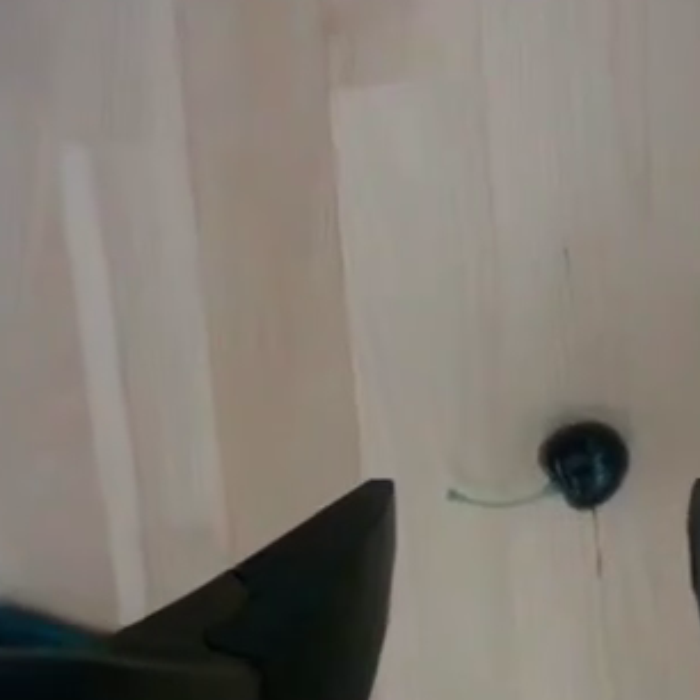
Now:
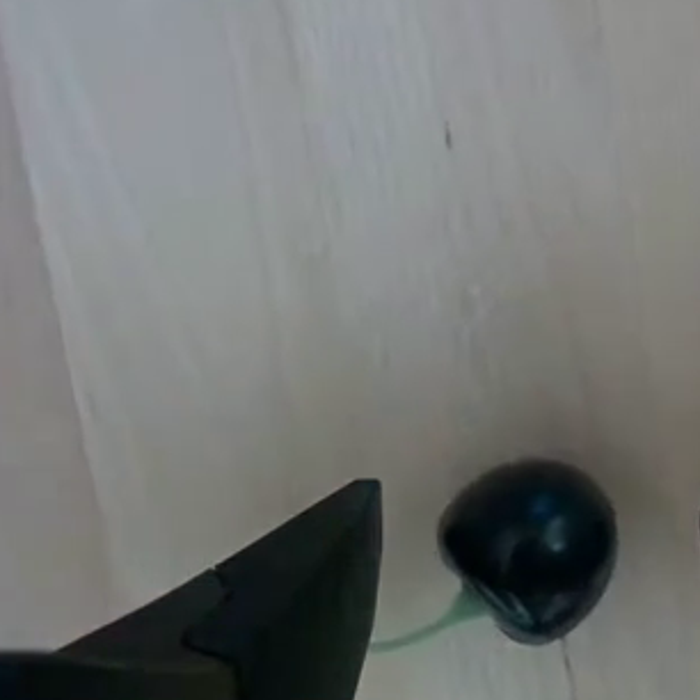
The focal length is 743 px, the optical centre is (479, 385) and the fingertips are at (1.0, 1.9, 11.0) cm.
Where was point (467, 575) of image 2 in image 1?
[553, 474]
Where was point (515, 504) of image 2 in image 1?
[579, 441]
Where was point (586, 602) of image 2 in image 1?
[610, 490]
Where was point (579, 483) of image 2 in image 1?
[611, 434]
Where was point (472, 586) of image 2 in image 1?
[555, 479]
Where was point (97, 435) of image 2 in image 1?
[363, 384]
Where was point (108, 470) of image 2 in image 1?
[366, 402]
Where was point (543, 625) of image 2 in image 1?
[586, 501]
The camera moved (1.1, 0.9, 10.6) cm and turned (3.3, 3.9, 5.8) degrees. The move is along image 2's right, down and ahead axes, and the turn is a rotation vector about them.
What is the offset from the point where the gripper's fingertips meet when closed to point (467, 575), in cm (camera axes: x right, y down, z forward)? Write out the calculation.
Same point in image 1: (553, 474)
Lens distortion: small
Corrected for the turn = (553, 474) rotated by (-3.3, -3.9, -5.8) degrees = (513, 512)
Shift in y = 512 − 575 = -63 px
Pixels from centre = 512 − 385 = 127 px
Depth = (focal length × move down − pixels from centre × move ahead) ÷ shift = (743 × 0.9 − 127 × 10.6) ÷ (-63) = (668.7 − 1346.2) ÷ (-63) = -677.5 ÷ (-63) = 10.8 cm
Right of the camera = (x − centre x) × depth ÷ focal length = (467 − 479) × 10.8 ÷ 743 = -0.2 cm
Down from the camera = (y − centre y) × depth ÷ focal length = (575 − 385) × 10.8 ÷ 743 = 2.8 cm
Offset = (right, down, depth) − fingertips = (-0.2, 2.8, 10.8) − (1.0, 1.9, 11.0) = (-1.2, 0.9, -0.2) cm
If I closed now, would that point be between the fingertips? yes
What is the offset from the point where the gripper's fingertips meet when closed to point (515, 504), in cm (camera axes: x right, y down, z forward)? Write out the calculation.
Same point in image 1: (579, 441)
Lens distortion: small
Corrected for the turn = (579, 441) rotated by (-3.3, -3.9, -5.8) degrees = (536, 476)
Shift in y = 476 − 504 = -28 px
Pixels from centre = 476 − 385 = 91 px
Depth = (focal length × move down − pixels from centre × move ahead) ÷ shift = (743 × 0.9 − 91 × 10.6) ÷ (-28) = (668.7 − 964.6) ÷ (-28) = -295.9 ÷ (-28) = 10.6 cm
Right of the camera = (x − centre x) × depth ÷ focal length = (515 − 479) × 10.6 ÷ 743 = 0.5 cm
Down from the camera = (y − centre y) × depth ÷ focal length = (504 − 385) × 10.6 ÷ 743 = 1.7 cm
Offset = (right, down, depth) − fingertips = (0.5, 1.7, 10.6) − (1.0, 1.9, 11.0) = (-0.5, -0.2, -0.4) cm
If I closed now, would that point be between the fingertips? yes
